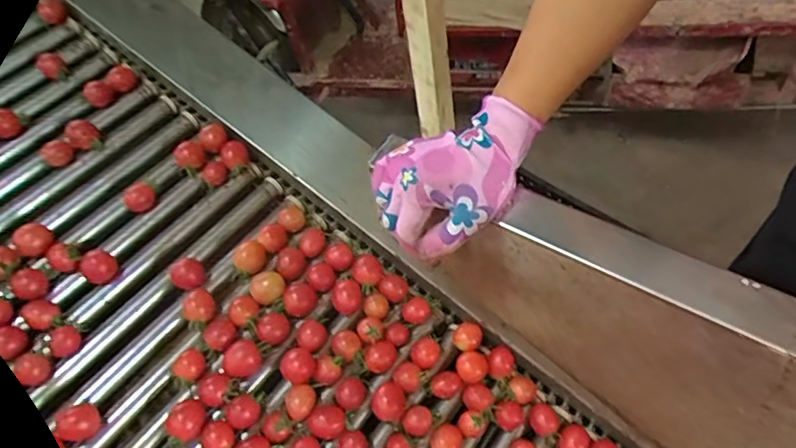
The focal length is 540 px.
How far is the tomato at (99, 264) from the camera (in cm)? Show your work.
Endpoints: (78, 266), (120, 266)
Actual size ~ 3.9 cm
Apparent size = 120 - 78 = 42 px
Distance = focal length * actual size / apparent size = 540 * 3.9 / 42 = 50.1 cm
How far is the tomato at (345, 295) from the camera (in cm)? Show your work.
Endpoints: (347, 278), (347, 316)
Actual size ~ 3.7 cm
Apparent size = 316 - 278 = 38 px
Distance = focal length * actual size / apparent size = 540 * 3.7 / 38 = 52.6 cm
